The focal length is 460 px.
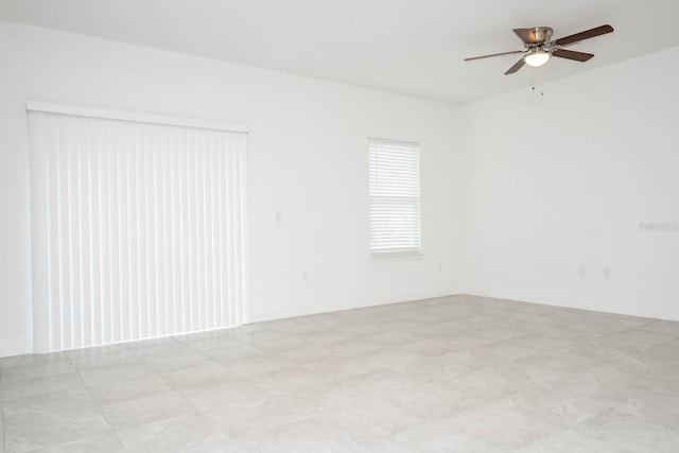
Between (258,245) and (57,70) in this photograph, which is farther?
(258,245)

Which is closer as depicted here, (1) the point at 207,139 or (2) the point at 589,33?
(2) the point at 589,33

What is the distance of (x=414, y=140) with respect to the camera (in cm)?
688

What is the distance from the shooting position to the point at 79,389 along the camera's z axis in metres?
3.18

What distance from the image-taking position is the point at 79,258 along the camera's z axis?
433 cm

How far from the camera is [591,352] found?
3.88 metres

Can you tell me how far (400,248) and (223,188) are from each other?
2785mm

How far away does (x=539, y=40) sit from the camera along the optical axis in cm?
431

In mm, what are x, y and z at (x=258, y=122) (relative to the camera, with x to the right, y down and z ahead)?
(-952, -1220, 5449)

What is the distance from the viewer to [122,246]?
14.9ft

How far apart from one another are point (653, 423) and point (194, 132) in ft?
15.0

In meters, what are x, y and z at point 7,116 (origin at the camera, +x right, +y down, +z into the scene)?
(-2.92, -0.97, 4.09)

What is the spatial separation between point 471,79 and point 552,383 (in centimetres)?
412

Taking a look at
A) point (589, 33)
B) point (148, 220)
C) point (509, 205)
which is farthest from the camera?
point (509, 205)

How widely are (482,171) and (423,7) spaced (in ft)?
11.7

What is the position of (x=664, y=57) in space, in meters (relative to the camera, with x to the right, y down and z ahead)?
(3.58, -1.86, 5.12)

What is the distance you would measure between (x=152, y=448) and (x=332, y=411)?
3.22ft

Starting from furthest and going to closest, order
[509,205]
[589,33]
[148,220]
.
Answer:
1. [509,205]
2. [148,220]
3. [589,33]

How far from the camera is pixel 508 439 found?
7.64 ft

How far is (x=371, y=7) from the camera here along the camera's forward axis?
3994mm

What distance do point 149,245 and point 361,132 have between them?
123 inches

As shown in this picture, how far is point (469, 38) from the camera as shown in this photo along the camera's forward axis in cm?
468

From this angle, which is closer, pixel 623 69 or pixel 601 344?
pixel 601 344
